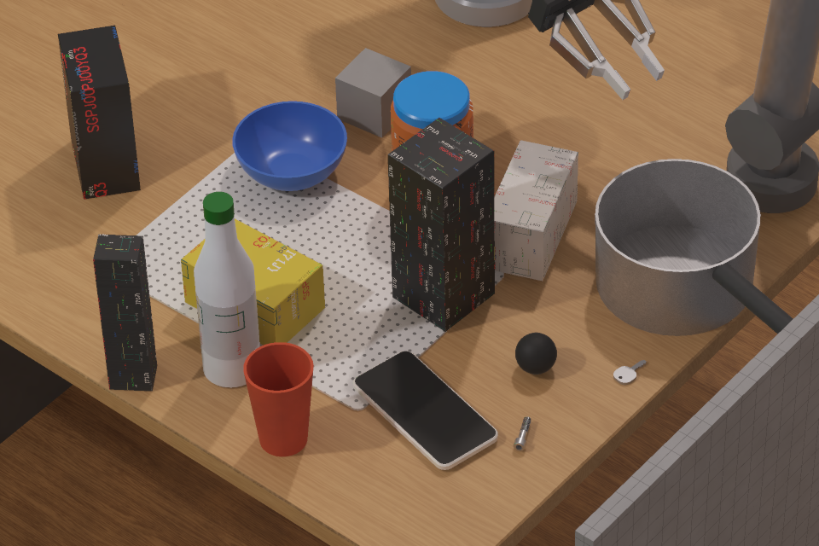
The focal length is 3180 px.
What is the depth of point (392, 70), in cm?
350.0
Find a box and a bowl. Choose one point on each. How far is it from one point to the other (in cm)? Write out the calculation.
Box: pixel (442, 223), depth ≈ 318.3 cm
Bowl: pixel (289, 144), depth ≈ 349.2 cm
Gap in the image plane ≈ 18.9 cm
Depth gap = 349.2 − 318.3 = 30.9 cm
Straight-line distance = √(gap in the image plane² + depth gap²) = √(18.9² + 30.9²) = 36.2 cm
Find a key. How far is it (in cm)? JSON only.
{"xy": [627, 373], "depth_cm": 324.1}
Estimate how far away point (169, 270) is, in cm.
336.4
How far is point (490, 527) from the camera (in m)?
3.10
